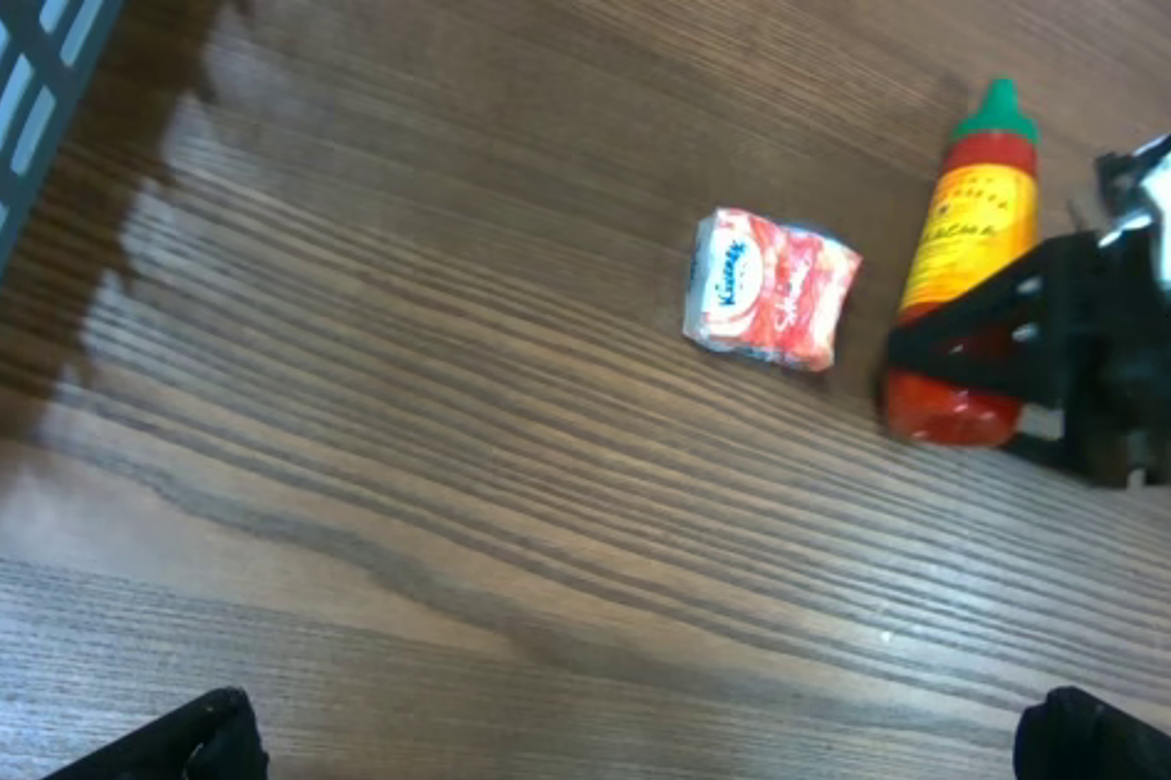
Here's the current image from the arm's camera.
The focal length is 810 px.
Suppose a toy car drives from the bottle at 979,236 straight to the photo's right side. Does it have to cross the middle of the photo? no
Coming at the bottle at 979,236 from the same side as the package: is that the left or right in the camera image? left
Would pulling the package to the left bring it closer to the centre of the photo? yes
